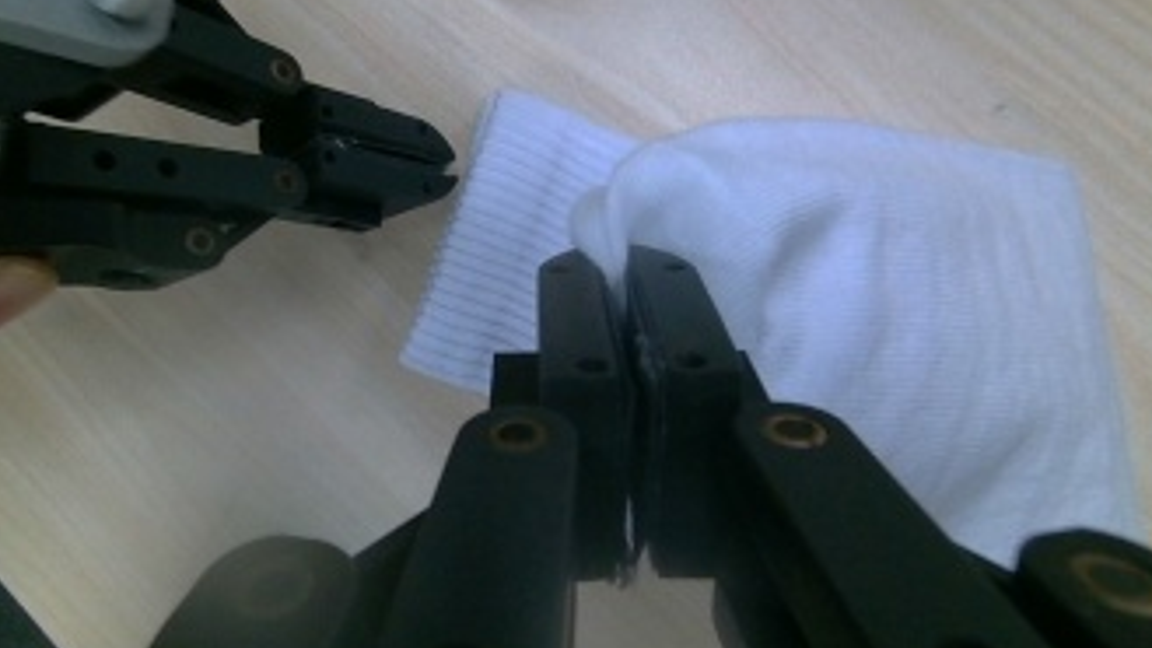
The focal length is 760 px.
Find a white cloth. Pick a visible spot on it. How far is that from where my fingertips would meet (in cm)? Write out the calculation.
Where the fingertips would meet: pixel (605, 310), depth: about 11.2 cm
White cloth: pixel (887, 250), depth: about 15.5 cm
Ahead = object depth - fingertip depth = 15.5 - 11.2 = 4.3 cm
Right of the fingertips: about 6.1 cm
Down from the fingertips: about -1.0 cm
Straight-line distance = sqrt(ahead^2 + right^2 + down^2) = sqrt(4.3^2 + 6.1^2 + (-1.0)^2) = 7.5 cm
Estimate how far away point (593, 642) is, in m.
0.195
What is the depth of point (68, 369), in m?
0.225
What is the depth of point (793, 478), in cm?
6.3
